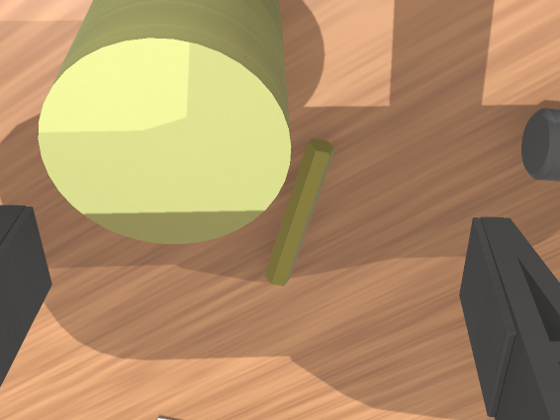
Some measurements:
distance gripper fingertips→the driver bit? It measures 35 mm.
